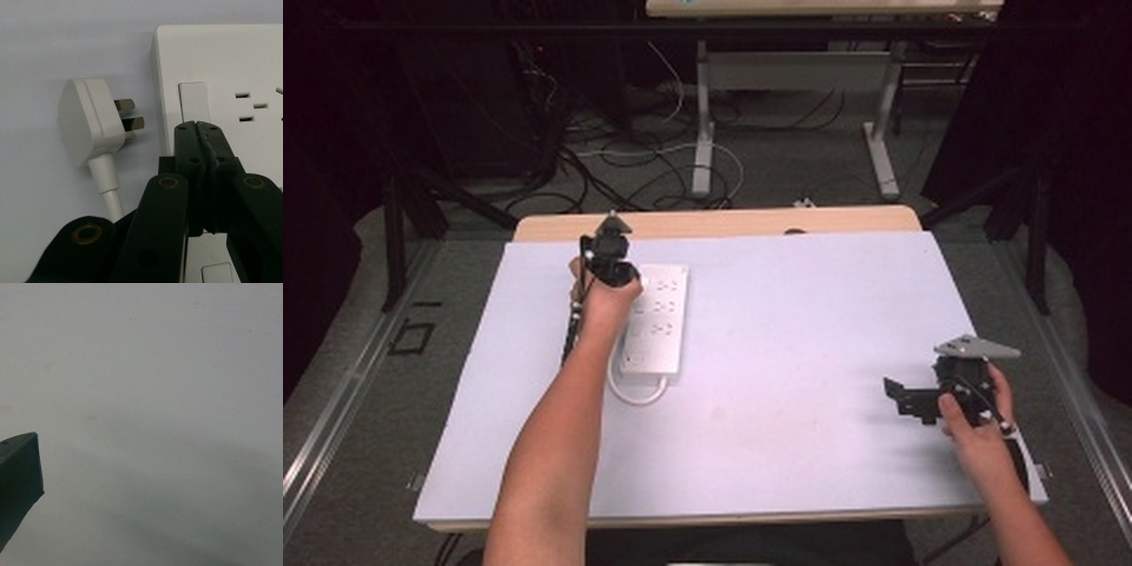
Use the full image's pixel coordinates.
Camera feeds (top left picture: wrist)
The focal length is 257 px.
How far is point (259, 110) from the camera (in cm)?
13.5
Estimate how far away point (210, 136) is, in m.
0.091
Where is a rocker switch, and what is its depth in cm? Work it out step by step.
Location: (192, 101)
Edge pixels: (181, 103), (208, 101)
Size in pixels = sqrt((208 - 181)**2 + (103 - 101)**2) = 27 px
Physical size ~ 1.4 cm
Distance from the camera = focal length * physical size / size in pixels = 257 * 1.4 / 27 = 13.3 cm
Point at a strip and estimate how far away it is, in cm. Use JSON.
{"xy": [257, 71], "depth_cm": 13.8}
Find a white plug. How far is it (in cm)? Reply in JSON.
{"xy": [86, 120], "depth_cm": 10.7}
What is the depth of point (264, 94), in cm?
13.7
